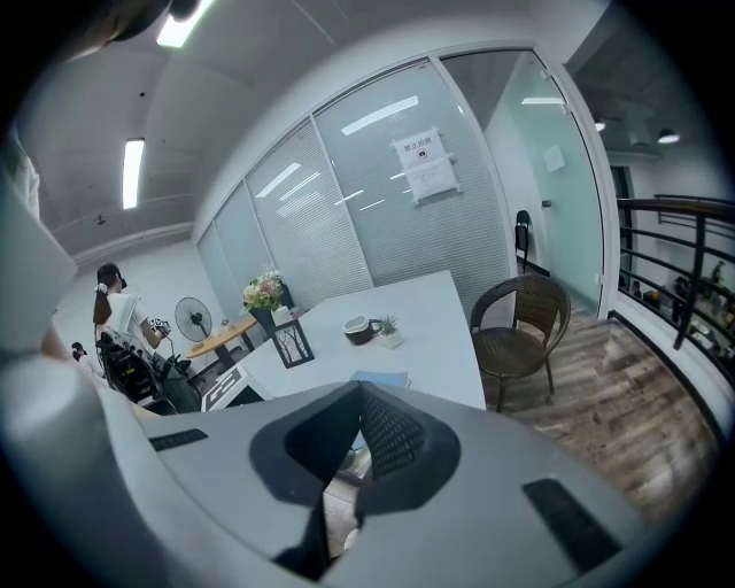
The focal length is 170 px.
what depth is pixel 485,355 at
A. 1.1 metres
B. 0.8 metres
B.
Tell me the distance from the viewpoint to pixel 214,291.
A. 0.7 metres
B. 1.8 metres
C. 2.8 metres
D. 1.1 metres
C.
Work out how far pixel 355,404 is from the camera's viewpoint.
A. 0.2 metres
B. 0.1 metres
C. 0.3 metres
B.
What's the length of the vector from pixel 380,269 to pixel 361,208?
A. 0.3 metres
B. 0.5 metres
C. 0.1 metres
B.
